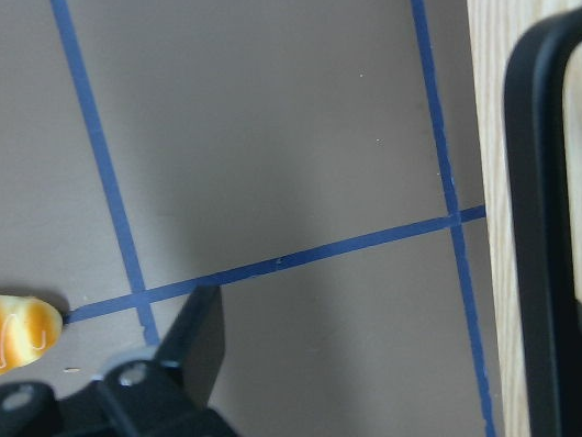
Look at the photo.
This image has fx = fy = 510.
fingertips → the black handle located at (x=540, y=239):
0.064 m
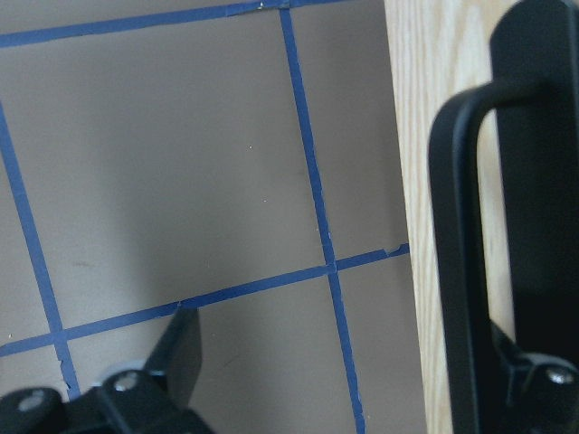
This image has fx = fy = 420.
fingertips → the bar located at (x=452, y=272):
0.060 m
